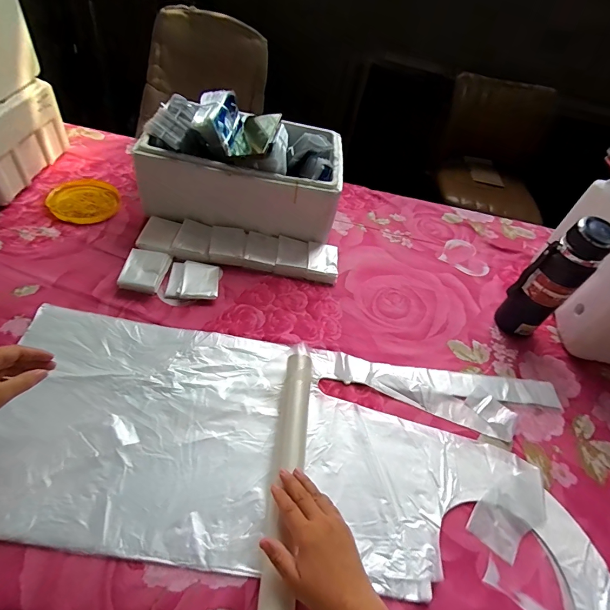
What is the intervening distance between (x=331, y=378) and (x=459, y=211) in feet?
2.15

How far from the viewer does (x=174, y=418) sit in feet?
1.69

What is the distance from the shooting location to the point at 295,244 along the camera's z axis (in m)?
0.77

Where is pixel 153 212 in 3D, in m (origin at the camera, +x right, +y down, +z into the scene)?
(-0.311, -0.190, 0.750)

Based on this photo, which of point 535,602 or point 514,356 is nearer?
point 535,602

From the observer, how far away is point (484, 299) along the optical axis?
780mm

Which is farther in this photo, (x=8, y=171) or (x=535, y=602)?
(x=8, y=171)

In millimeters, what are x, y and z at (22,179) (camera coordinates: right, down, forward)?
(-569, -254, 734)

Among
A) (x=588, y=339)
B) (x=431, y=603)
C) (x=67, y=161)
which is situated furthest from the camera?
(x=67, y=161)

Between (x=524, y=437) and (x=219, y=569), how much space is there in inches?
19.06

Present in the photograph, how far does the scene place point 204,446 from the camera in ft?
1.64

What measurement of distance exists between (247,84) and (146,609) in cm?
161.2

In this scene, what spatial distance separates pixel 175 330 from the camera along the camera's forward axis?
0.60 metres

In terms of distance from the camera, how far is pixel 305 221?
74.1cm

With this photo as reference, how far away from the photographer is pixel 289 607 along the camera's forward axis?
374 mm

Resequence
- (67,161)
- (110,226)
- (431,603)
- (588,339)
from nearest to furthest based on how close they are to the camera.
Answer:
(431,603) < (588,339) < (110,226) < (67,161)

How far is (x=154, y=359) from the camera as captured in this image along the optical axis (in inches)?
22.19

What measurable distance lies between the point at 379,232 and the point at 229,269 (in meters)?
0.38

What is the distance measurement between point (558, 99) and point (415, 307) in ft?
5.97

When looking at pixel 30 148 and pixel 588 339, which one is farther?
pixel 30 148

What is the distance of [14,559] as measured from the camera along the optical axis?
0.39 meters

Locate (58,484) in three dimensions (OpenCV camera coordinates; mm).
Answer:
(-295, 215, 436)

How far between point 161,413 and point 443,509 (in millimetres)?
406
